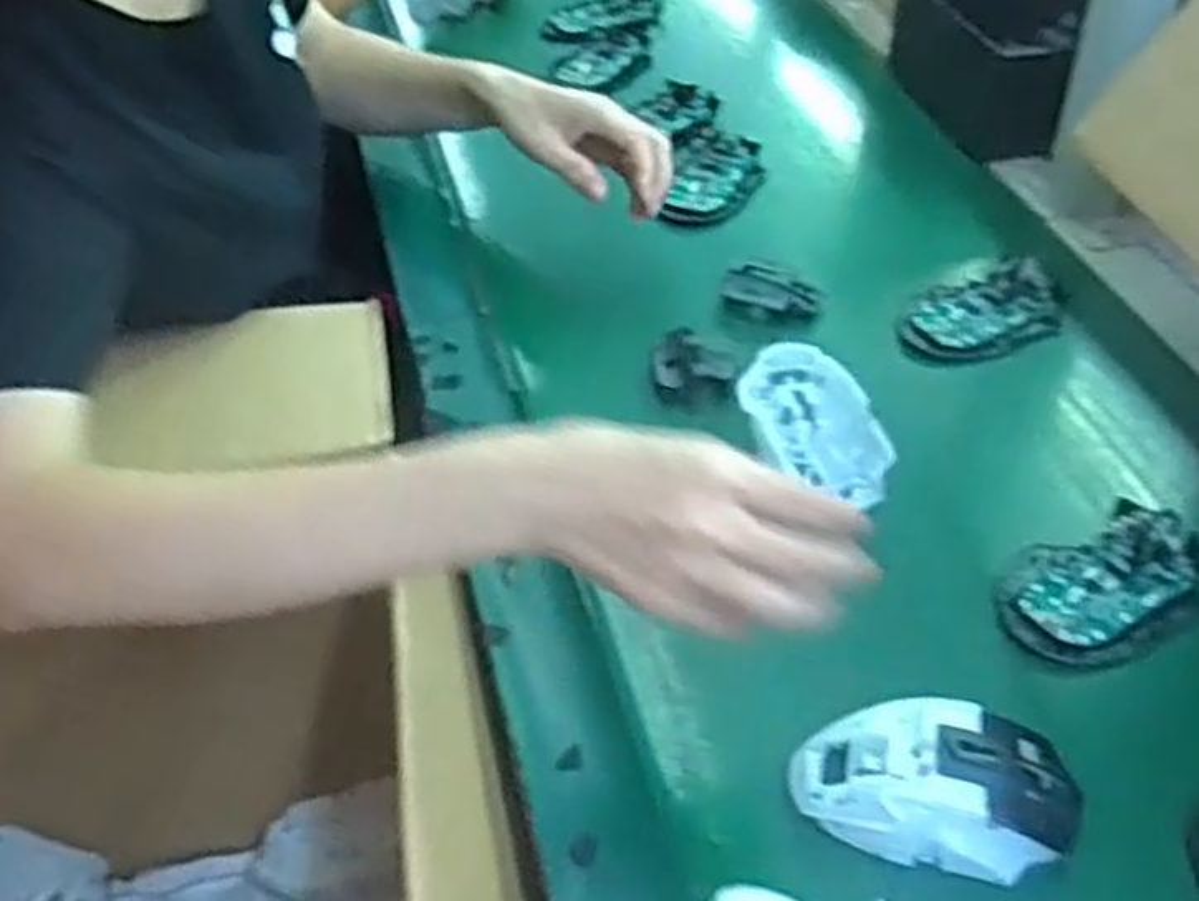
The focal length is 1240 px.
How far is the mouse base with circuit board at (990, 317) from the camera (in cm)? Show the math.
Endpoints: (902, 348), (1057, 283)
Physical size ≈ 10.8 cm
Size in pixels = sqrt((1057 - 902)^2 + (348 - 283)^2) = 168 px
Depth = focal length * physical size / size in pixels = 1240 * 10.8 / 168 = 79.7 cm
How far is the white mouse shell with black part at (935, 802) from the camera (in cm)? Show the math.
Endpoints: (789, 758), (1081, 816)
Physical size ≈ 12.7 cm
Size in pixels = sqrt((1081 - 789)^2 + (816 - 758)^2) = 298 px
Depth = focal length * physical size / size in pixels = 1240 * 12.7 / 298 = 52.8 cm
